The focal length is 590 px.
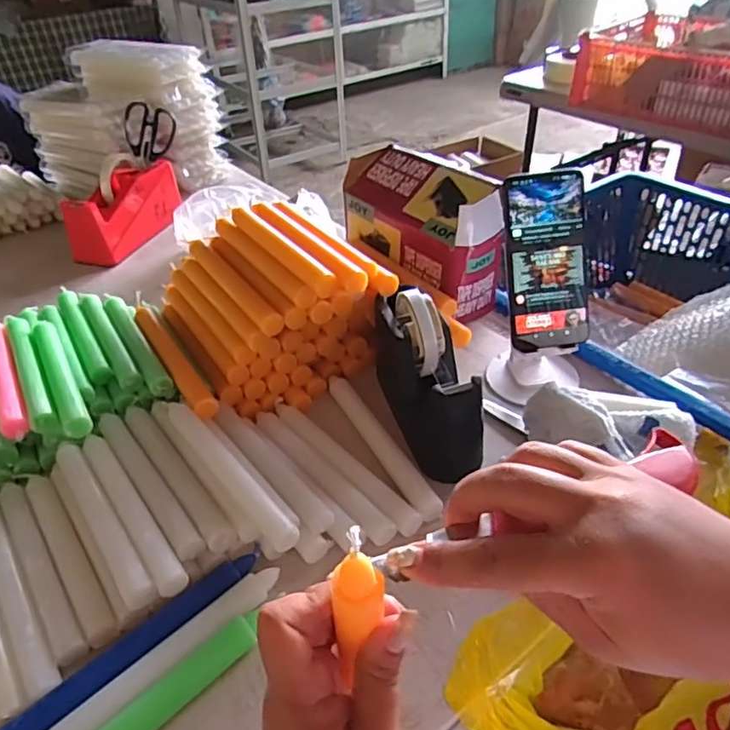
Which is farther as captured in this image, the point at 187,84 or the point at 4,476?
the point at 187,84

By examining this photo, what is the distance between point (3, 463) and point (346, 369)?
346 millimetres

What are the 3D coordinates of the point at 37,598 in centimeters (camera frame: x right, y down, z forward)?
(-24.7, 17.6, 44.2)

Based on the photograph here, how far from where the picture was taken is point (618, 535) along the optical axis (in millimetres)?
208

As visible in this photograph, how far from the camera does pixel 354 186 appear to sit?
787 mm

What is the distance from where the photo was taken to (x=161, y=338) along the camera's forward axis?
25.37 inches

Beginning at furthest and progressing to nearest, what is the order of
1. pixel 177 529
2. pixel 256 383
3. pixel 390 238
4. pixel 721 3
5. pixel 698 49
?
pixel 721 3 → pixel 698 49 → pixel 390 238 → pixel 256 383 → pixel 177 529

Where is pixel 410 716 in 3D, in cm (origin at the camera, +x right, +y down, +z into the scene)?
(3.0, 23.0, 38.3)

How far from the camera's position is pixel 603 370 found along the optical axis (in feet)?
2.07

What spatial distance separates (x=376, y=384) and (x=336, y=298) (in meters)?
0.14

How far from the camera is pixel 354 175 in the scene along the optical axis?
2.607ft

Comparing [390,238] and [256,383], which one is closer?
[256,383]

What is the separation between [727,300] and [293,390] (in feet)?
1.85

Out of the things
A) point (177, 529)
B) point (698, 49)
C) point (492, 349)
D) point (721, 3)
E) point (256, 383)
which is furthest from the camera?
point (721, 3)

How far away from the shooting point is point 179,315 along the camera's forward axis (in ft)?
2.26

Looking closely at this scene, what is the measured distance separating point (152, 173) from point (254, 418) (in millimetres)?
572

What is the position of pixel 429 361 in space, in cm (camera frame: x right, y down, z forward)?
(5.7, -0.3, 52.0)

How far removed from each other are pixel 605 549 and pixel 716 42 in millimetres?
1441

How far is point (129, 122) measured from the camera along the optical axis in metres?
0.97

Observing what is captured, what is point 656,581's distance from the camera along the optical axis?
0.20 metres

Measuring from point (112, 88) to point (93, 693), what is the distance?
41.68 inches

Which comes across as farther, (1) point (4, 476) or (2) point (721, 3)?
(2) point (721, 3)

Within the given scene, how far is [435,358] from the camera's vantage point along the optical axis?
1.699 ft
